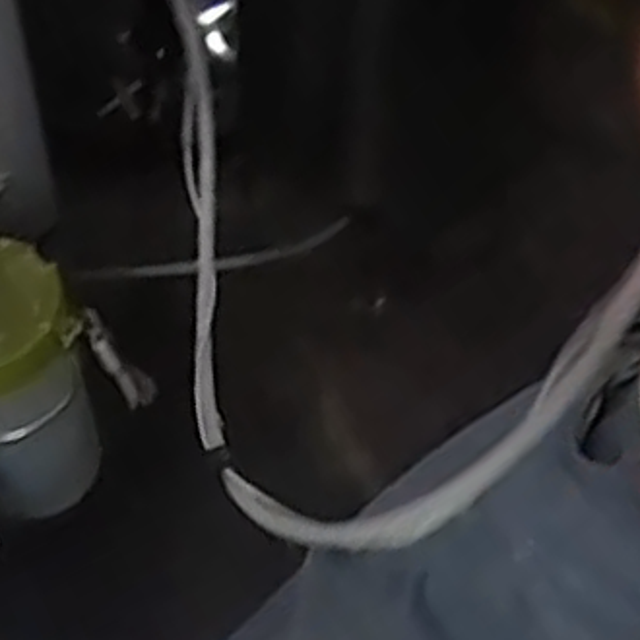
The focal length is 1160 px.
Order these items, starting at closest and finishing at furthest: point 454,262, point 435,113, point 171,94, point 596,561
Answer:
point 596,561 → point 435,113 → point 454,262 → point 171,94

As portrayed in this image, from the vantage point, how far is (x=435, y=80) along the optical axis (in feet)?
3.810

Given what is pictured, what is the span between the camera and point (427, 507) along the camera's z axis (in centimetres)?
36.5

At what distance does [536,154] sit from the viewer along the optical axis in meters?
1.356

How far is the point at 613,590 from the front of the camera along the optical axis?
1.520ft

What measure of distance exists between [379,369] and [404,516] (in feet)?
3.005

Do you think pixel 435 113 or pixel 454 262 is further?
pixel 454 262

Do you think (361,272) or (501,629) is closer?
(501,629)

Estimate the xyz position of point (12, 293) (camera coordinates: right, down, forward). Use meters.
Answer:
(-0.129, -0.011, 0.482)

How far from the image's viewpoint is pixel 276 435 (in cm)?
123.6

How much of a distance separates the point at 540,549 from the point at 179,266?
0.897 metres

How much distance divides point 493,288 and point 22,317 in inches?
35.56

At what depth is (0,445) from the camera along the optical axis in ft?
1.656

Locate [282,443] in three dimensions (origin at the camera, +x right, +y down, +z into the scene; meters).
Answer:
(-0.040, 0.130, 1.234)

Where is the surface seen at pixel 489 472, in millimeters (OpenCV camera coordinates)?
(50, 45, 350)

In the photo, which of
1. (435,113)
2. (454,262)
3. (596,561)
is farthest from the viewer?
(454,262)

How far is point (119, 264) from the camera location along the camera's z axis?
4.059 feet

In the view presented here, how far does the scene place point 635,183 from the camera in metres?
1.344

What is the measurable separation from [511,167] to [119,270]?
0.462 m

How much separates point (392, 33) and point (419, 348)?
1.210ft

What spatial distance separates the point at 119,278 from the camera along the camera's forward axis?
1248 mm

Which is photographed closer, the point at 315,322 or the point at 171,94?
the point at 315,322

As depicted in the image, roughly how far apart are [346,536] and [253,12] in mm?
756
